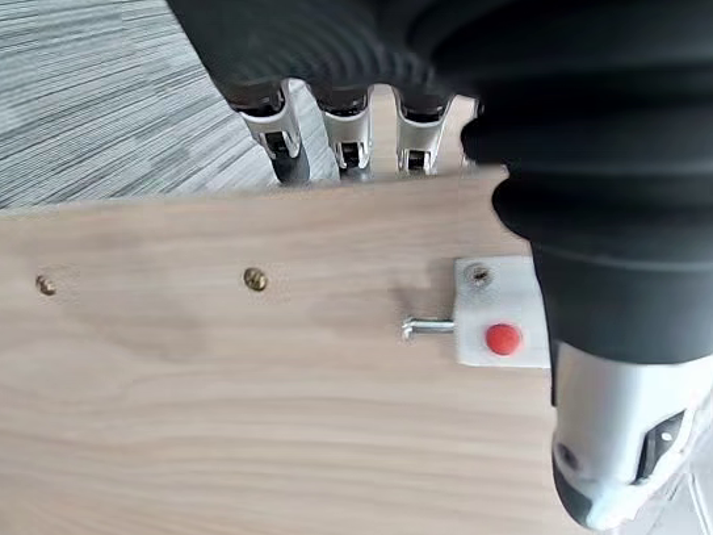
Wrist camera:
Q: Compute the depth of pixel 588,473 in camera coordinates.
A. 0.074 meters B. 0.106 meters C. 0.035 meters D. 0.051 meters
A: A. 0.074 meters
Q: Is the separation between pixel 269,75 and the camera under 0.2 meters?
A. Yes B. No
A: A. Yes
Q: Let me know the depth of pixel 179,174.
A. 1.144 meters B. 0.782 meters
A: A. 1.144 meters
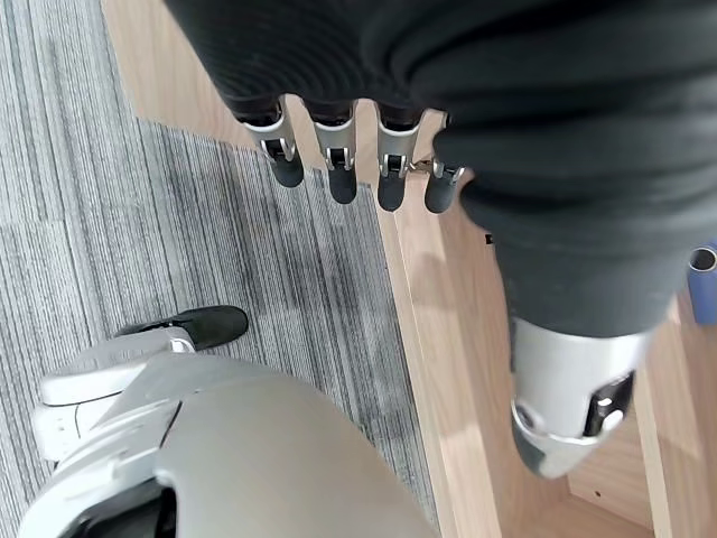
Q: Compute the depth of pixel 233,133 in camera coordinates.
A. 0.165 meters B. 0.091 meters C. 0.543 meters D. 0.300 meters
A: C. 0.543 meters
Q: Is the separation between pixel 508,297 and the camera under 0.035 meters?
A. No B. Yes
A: A. No
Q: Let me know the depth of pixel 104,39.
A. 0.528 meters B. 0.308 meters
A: A. 0.528 meters
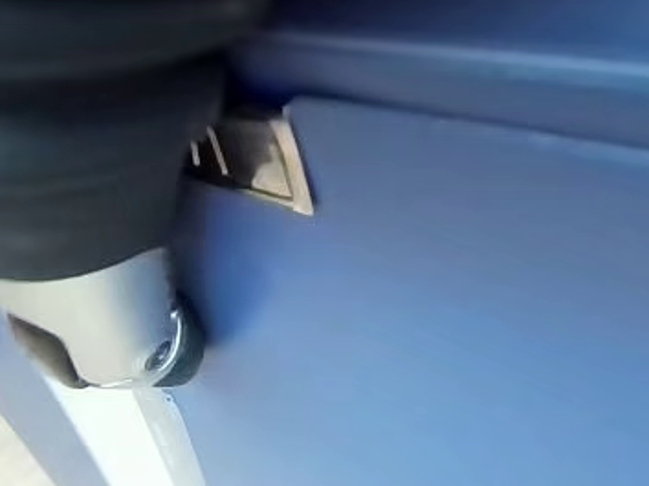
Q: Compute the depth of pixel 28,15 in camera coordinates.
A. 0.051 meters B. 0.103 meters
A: A. 0.051 meters
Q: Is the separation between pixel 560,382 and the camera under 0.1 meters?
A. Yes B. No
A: A. Yes
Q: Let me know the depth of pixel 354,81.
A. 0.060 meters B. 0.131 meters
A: A. 0.060 meters
